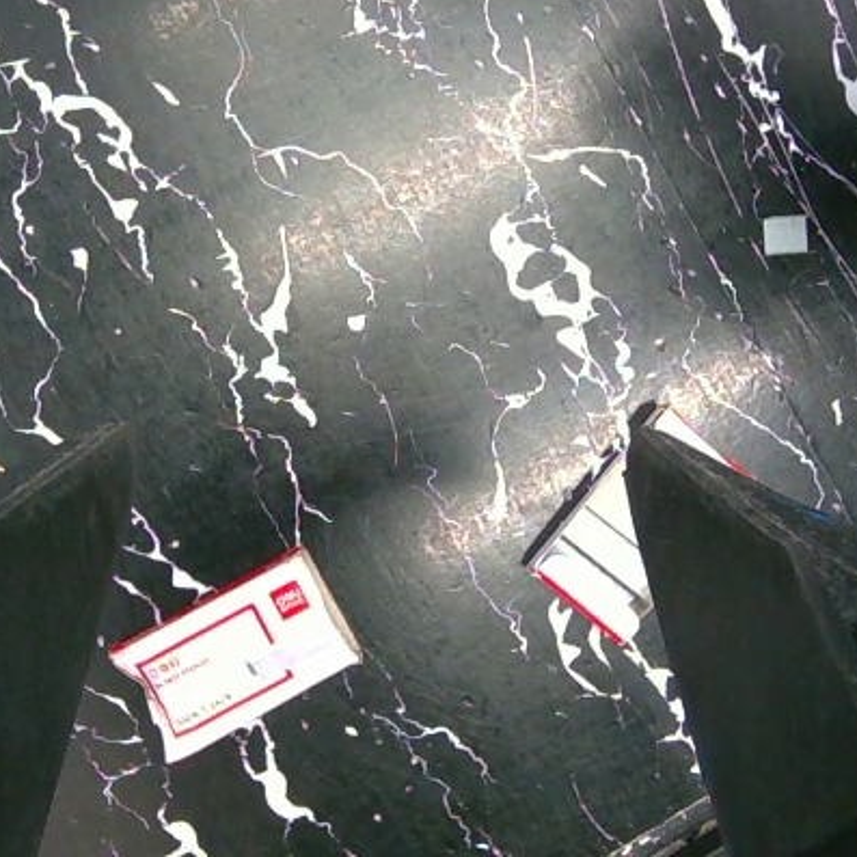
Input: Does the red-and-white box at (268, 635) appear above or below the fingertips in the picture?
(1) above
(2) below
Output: 2
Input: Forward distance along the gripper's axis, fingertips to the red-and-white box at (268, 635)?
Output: 0.017 m
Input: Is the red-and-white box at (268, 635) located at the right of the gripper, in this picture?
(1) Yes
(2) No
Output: 2
